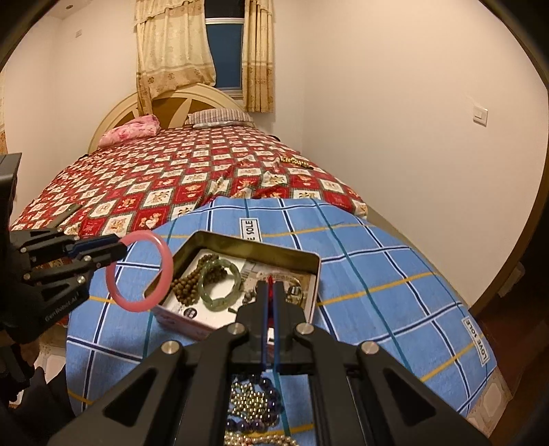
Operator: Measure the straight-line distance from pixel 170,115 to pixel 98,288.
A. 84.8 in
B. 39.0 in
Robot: A
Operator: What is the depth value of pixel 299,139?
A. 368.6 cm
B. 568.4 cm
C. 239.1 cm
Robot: C
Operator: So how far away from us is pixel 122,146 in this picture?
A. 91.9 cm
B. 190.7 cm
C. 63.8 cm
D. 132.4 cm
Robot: D
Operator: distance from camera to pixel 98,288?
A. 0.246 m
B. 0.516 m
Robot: A
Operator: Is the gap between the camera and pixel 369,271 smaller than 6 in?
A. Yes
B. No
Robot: B
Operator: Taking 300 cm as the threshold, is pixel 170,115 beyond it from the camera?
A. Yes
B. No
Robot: B
